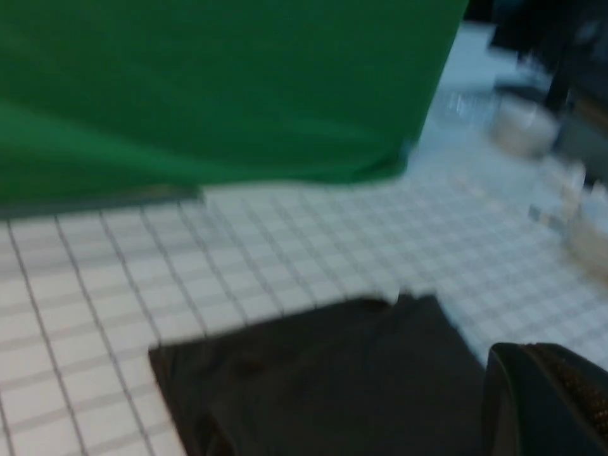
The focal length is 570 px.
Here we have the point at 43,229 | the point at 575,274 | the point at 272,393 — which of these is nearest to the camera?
the point at 272,393

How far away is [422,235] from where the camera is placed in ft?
2.851

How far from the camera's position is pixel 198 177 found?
73.0 centimetres

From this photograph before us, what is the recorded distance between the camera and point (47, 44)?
540 millimetres

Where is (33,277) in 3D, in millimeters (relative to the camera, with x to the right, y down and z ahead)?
(-274, 51, 588)

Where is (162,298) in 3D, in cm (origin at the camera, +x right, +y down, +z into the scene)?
(-15.0, 7.5, 61.1)

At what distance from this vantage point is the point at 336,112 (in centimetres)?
80.2

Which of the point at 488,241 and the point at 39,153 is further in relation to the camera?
the point at 488,241

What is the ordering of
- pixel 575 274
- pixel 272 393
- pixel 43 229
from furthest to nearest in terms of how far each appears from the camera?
pixel 575 274 > pixel 43 229 > pixel 272 393

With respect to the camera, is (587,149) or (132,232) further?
(587,149)

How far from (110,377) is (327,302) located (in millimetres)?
258

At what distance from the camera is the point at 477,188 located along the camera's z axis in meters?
1.015

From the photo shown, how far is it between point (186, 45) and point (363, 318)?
358 millimetres

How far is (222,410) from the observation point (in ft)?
1.594

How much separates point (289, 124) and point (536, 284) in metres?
0.432

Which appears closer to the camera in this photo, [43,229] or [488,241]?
[43,229]

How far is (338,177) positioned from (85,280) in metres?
0.420

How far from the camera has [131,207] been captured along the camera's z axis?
711 mm

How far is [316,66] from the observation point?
72.9 centimetres

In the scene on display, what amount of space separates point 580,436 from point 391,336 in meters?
0.539

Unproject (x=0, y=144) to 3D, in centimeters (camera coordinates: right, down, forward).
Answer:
(-29.9, -8.2, 57.6)

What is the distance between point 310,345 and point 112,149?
1.009 ft

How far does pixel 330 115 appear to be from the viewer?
0.799 m
